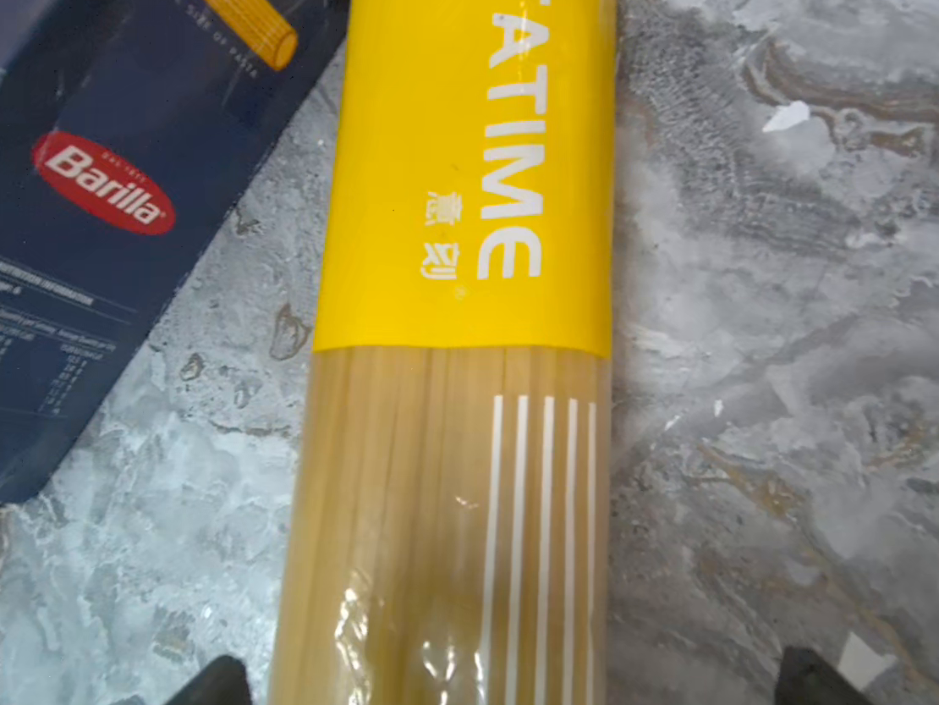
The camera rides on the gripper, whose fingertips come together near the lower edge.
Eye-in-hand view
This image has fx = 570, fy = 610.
Question: how far left or right do the fingers have to go to be in line with the spaghetti box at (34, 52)
Answer: My estimate is 10.1 cm left.

Question: how far ahead along the gripper direction is the spaghetti box
Answer: 7.9 cm more.

Question: Which way in the onboard image, up or down, gets the tool pointing at the spaghetti box?
Answer: Shift up, then it points at the spaghetti box.

